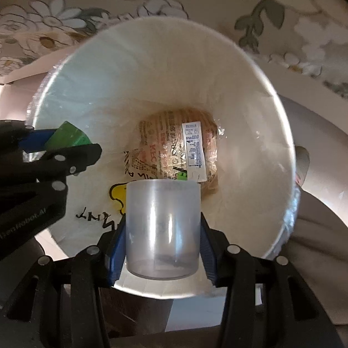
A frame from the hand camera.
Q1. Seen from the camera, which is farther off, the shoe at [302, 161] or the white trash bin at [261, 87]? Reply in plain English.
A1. I'd go with the shoe.

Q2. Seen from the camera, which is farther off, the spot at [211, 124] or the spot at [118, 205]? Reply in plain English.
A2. I'd go with the spot at [211, 124].

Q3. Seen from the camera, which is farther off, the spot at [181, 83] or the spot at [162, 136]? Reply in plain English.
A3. I'd go with the spot at [162, 136].

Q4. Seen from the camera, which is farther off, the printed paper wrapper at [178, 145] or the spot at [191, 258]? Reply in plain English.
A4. I'd go with the printed paper wrapper at [178, 145].

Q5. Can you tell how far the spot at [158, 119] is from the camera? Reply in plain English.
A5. About 36.2 centimeters.

